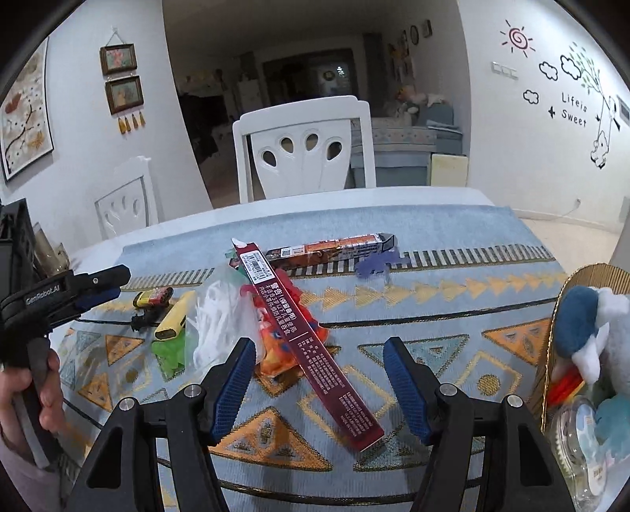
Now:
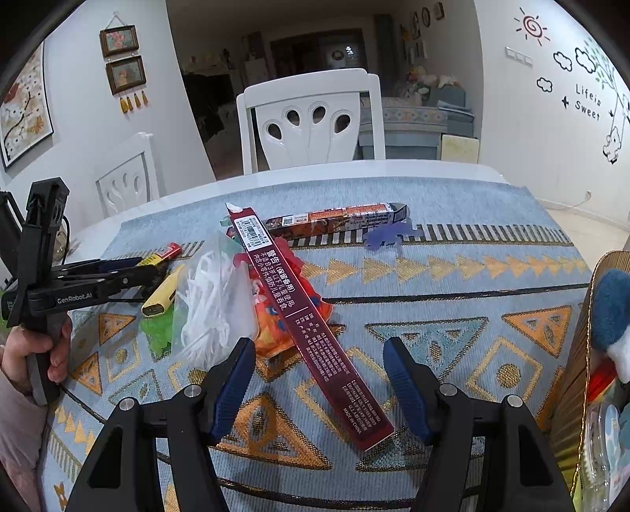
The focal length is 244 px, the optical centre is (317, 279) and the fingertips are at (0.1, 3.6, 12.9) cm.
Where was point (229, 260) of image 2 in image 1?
[236, 290]
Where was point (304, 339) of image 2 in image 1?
[306, 359]
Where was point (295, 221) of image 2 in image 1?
[293, 252]
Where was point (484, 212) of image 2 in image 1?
[467, 236]
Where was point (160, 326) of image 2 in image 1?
[171, 349]
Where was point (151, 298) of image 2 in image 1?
[162, 323]
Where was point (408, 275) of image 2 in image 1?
[396, 300]
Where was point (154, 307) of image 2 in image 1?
[166, 332]
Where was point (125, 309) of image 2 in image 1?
[134, 332]
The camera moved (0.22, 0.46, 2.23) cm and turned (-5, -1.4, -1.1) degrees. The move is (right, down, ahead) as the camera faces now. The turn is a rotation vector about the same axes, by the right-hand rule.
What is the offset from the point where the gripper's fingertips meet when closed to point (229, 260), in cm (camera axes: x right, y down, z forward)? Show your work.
Same point in image 1: (236, 290)
Lens distortion: small
Without the rotation = (236, 290) rotated by (5, 1.4, 1.1) degrees = (243, 267)
Disparity in x = 243 - 229 = 14 px
Pixels from centre = 243 - 317 = -74 px
Depth = (focal length * move right - pixels from centre * move ahead) / disparity = (244 * 0.22 - (-74) * 2.23) / 14 = (53.68 - (-165.02)) / 14 = 218.7 / 14 = 15.6 cm
Right of the camera ~ -5.9 cm
Down from the camera ~ -1.3 cm
Offset = (right, down, depth) - fingertips = (-5.9, -1.3, 15.6) - (0.1, 3.6, 12.9) = (-6.0, -4.9, 2.7) cm
Between the fingers? no
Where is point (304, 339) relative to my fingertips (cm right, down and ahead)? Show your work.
Same point in image 1: (306, 359)
Lens distortion: small
Without the rotation = (306, 359) rotated by (5, 1.4, 1.1) degrees = (311, 336)
Disparity in x = 311 - 304 = 7 px, too small to triangulate
Depth ~ 11.5 cm
Right of the camera = (x - centre x) * depth / focal length = (304 - 317) * 11.5 / 244 = -0.6 cm
Down from the camera = (y - centre y) * depth / focal length = (339 - 279) * 11.5 / 244 = 2.8 cm
Offset = (right, down, depth) - fingertips = (-0.6, 2.8, 11.5) - (0.1, 3.6, 12.9) = (-0.7, -0.8, -1.4) cm
Between the fingers? maybe
